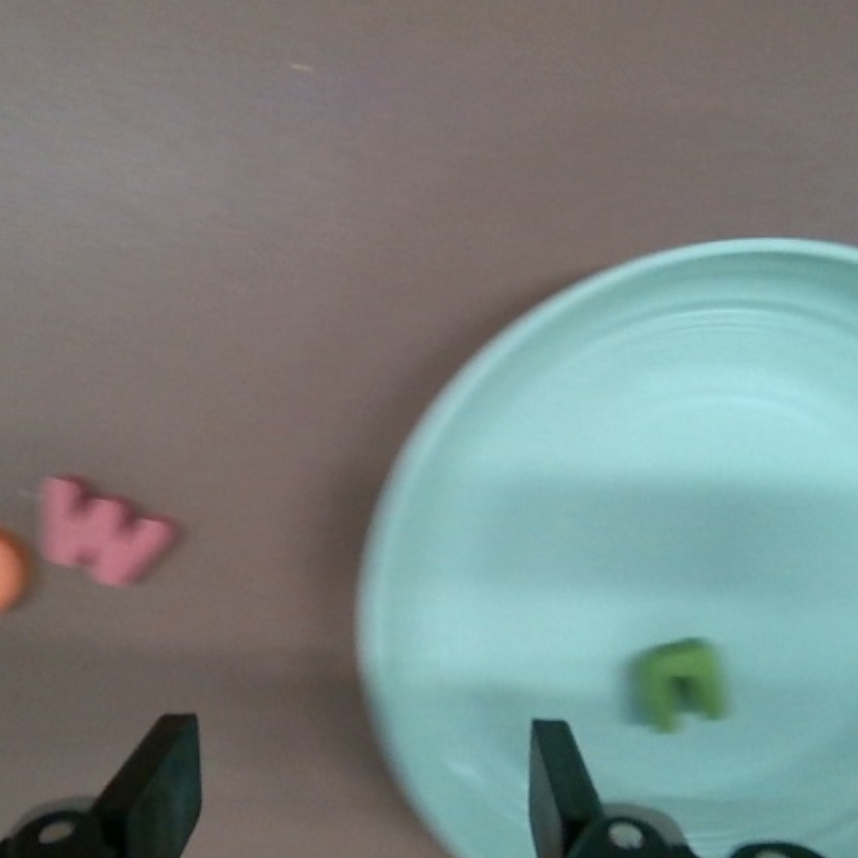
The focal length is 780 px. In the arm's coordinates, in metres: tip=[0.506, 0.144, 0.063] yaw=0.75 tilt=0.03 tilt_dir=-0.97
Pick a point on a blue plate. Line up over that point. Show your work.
Blue plate: pixel (766, 448)
Where the gripper would land: (377, 675)
Error right in the image ≈ 0.109 m
Error up in the image ≈ 0.057 m
Image right, in the arm's axes = (cos(yaw), sin(yaw)) = (cos(0.75), sin(0.75)) = (0.732, 0.682)
Image up, in the arm's axes = (-sin(yaw), cos(yaw)) = (-0.682, 0.732)
Move = error right × image right + error up × image up = 0.109 × (0.732, 0.682) + 0.057 × (-0.682, 0.732) = (0.041, 0.116) m
Target = tip + move = (0.506, 0.144) + (0.041, 0.116) = (0.547, 0.260) m
Distance to move = √(0.041² + 0.116²) = 0.123 m
Already lined up (within 0.02 m)? 0.123 ≥ 0.02, so no
